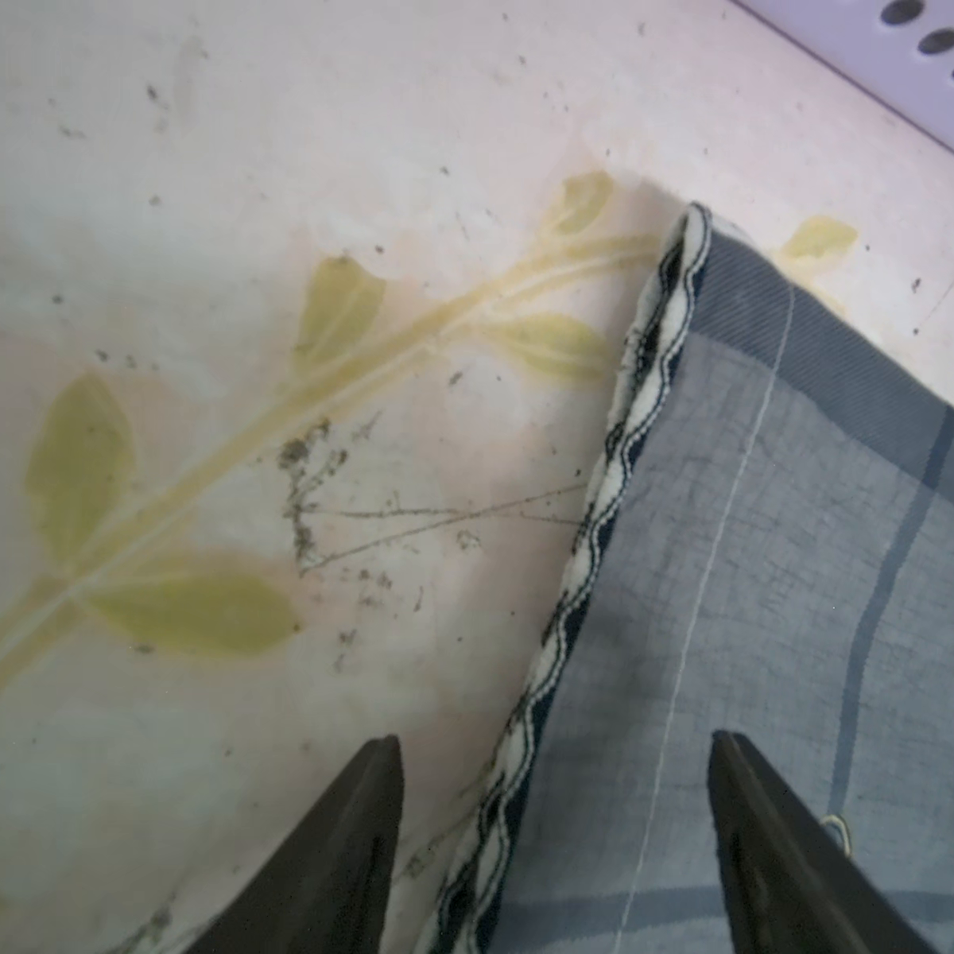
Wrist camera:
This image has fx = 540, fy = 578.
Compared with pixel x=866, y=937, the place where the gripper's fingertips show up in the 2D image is higher.
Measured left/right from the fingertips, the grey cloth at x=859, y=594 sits 0.081 m right.
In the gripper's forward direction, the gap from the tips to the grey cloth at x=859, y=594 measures 0.051 m.
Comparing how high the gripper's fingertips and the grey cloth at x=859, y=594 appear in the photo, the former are lower.
